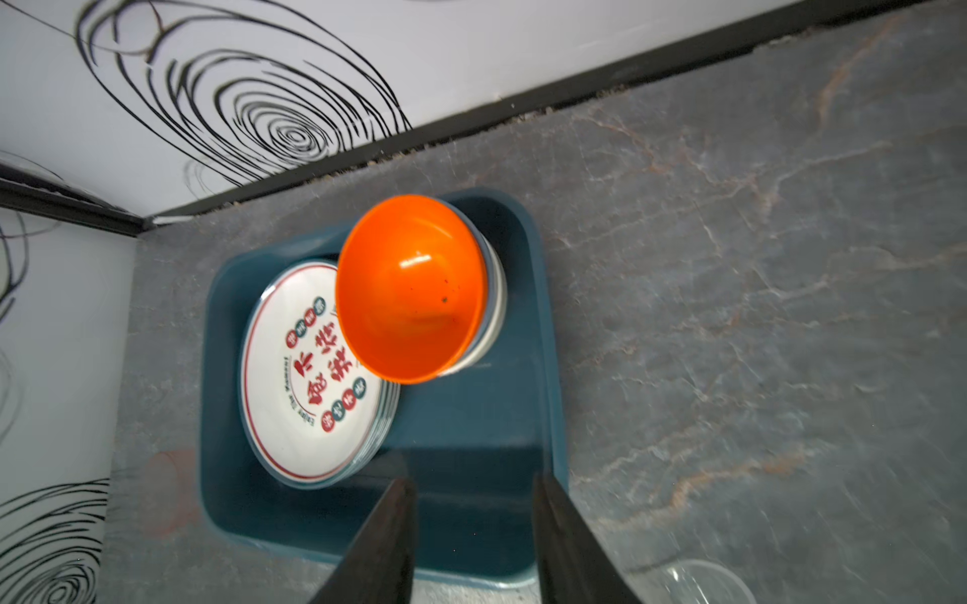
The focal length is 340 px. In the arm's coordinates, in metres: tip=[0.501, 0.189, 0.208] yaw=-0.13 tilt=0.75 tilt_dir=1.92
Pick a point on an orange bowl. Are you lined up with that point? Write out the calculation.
Orange bowl: at (414, 292)
Where the gripper would land if lowered vertically: (547, 424)
Error right in the picture ~ -0.095 m
Error up in the picture ~ 0.083 m
Picture right, in the arm's axes = (cos(yaw), sin(yaw)) = (cos(-0.13), sin(-0.13)) = (0.992, -0.130)
Picture up, in the arm's axes = (-sin(yaw), cos(yaw)) = (0.130, 0.992)
Move = error right * picture right + error up * picture up = -0.095 * (0.992, -0.130) + 0.083 * (0.130, 0.992) = (-0.083, 0.095) m
Goal = tip + move = (0.501, 0.189) + (-0.083, 0.095) = (0.418, 0.284) m
Length of the move = sqrt((-0.083)**2 + 0.095**2) = 0.126 m
Lined up (within 0.02 m)? 0.126 >= 0.02, so no
